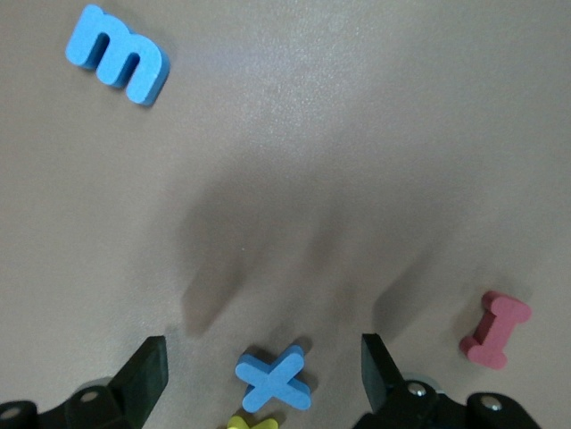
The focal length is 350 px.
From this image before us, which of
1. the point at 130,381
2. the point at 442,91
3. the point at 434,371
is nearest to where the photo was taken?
the point at 130,381

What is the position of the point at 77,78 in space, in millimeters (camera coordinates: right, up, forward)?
(-87, 57, 142)

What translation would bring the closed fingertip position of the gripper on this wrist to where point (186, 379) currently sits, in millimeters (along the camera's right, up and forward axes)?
(-37, -18, 0)

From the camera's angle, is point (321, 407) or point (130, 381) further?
point (321, 407)

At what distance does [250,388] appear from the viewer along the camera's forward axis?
0.519 feet

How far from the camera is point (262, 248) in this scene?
0.151 m

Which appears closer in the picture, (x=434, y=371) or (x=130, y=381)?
(x=130, y=381)

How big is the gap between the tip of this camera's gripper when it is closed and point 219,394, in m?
0.034

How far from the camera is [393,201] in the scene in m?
0.145

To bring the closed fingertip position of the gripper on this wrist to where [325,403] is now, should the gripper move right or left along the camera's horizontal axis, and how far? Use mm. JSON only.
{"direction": "right", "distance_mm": 29}

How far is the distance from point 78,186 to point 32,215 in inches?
1.05

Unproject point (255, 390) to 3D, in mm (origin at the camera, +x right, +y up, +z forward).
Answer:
(-14, -79, 155)

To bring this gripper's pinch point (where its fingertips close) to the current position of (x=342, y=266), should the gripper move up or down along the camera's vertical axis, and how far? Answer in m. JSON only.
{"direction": "up", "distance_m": 0.038}

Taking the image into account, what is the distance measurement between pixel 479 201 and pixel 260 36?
0.367 feet

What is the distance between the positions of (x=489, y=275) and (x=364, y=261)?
5.4 cm

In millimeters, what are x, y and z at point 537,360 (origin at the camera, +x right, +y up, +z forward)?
(112, -65, 154)

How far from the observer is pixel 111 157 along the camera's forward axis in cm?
14.7

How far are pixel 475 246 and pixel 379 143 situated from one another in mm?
60

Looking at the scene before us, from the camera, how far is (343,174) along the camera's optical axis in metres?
0.144

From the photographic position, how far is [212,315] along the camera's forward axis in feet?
0.517

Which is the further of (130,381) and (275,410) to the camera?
(275,410)

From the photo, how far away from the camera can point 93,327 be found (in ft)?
0.531

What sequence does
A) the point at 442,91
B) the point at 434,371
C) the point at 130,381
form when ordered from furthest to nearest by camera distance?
the point at 434,371, the point at 442,91, the point at 130,381

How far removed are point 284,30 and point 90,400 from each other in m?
0.144

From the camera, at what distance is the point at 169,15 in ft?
0.447

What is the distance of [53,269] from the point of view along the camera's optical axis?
0.517 feet

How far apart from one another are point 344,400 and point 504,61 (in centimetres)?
16.1
